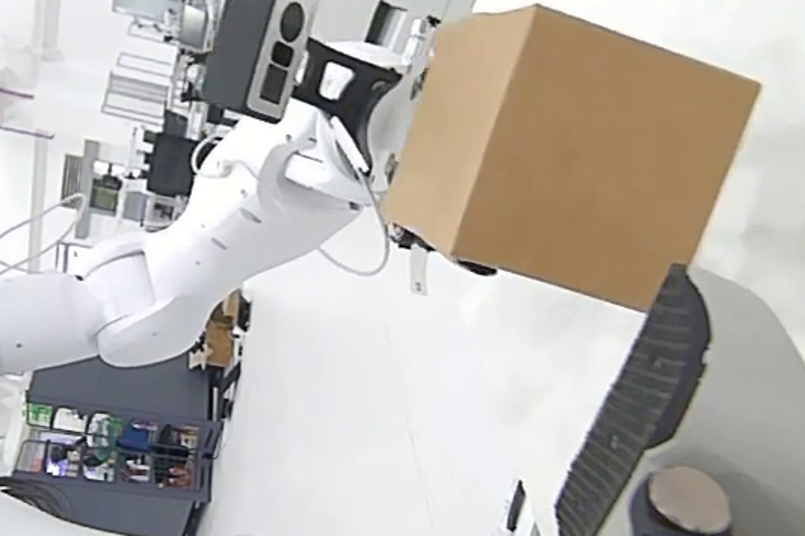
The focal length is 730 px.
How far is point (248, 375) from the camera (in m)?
4.690
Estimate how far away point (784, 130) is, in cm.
34.1
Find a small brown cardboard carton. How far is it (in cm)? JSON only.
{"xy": [571, 153], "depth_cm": 22.6}
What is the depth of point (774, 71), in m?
0.354
